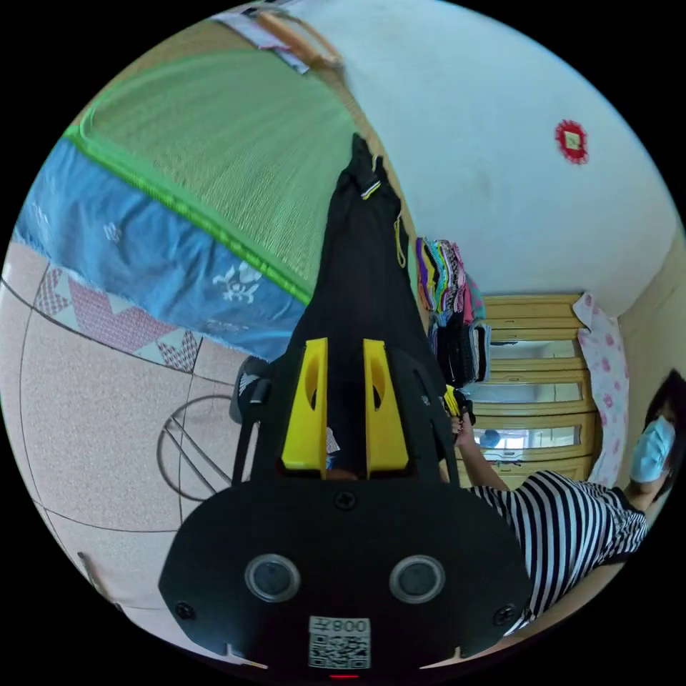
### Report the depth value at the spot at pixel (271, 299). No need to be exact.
Estimated at 11 inches.

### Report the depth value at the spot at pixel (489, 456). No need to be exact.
Estimated at 56 inches.

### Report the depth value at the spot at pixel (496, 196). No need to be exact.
Estimated at 34 inches.

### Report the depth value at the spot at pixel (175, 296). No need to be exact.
Estimated at 9 inches.

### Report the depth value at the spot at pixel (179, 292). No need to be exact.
Estimated at 9 inches.

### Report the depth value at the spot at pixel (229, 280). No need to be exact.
Estimated at 9 inches.

